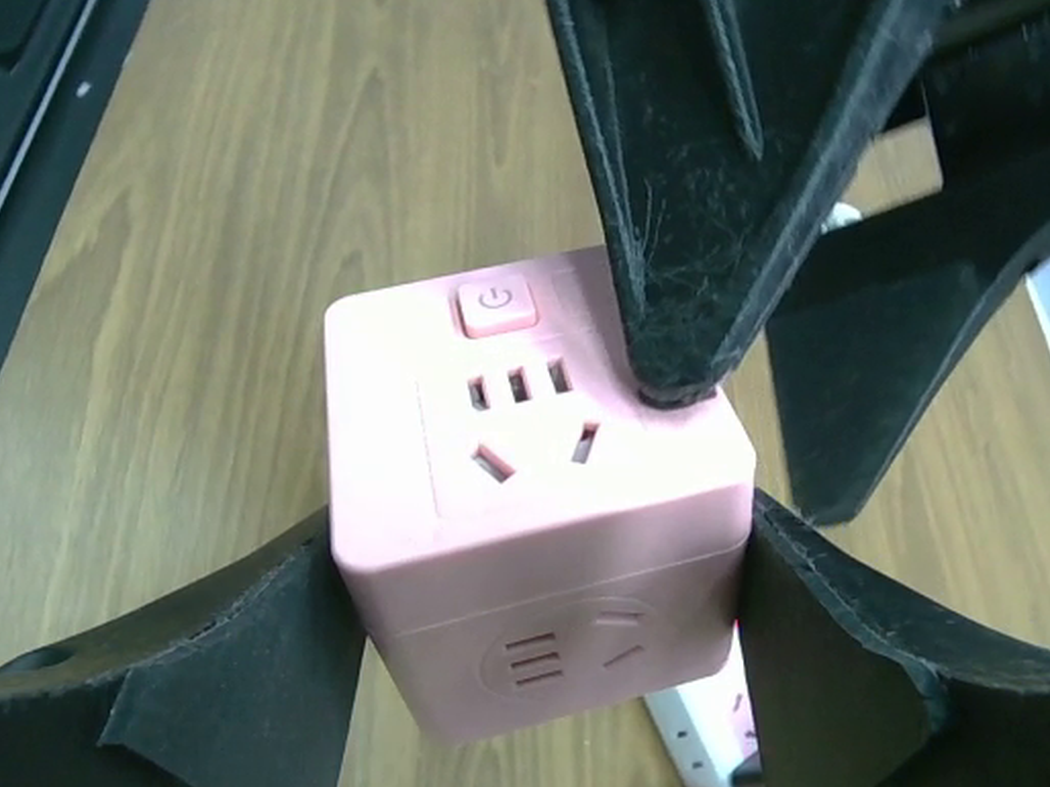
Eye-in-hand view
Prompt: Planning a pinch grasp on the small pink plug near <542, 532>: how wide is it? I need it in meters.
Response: 0.059 meters

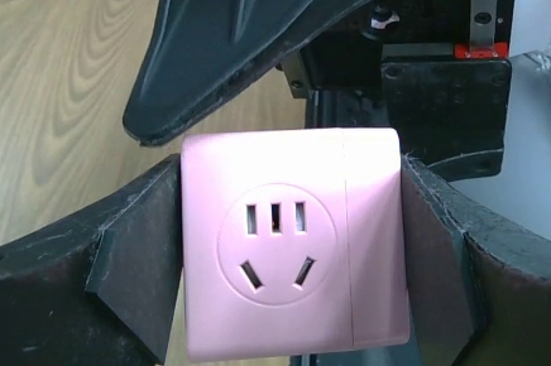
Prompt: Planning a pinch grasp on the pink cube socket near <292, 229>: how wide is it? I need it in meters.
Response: 0.056 meters

